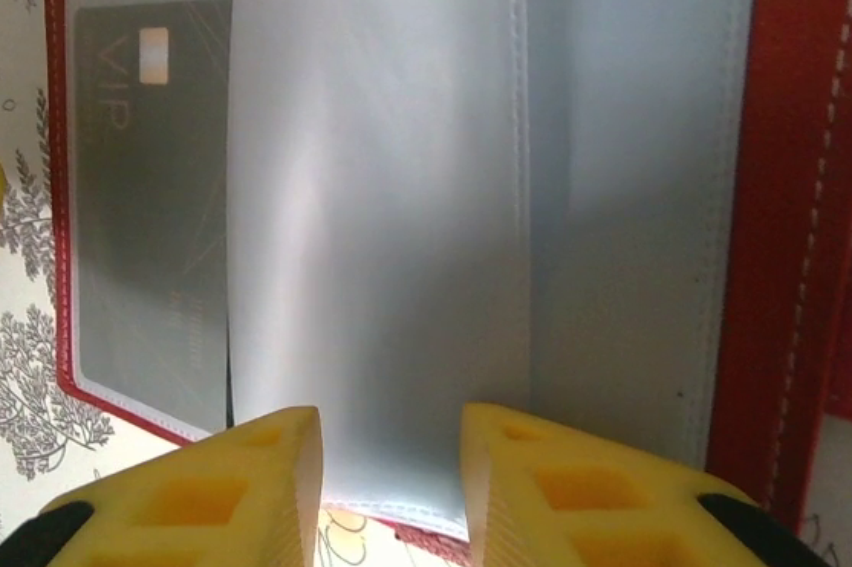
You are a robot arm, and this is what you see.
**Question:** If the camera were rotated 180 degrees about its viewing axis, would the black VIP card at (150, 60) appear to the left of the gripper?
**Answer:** No.

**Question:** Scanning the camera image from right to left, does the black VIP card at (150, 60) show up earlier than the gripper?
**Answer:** No.

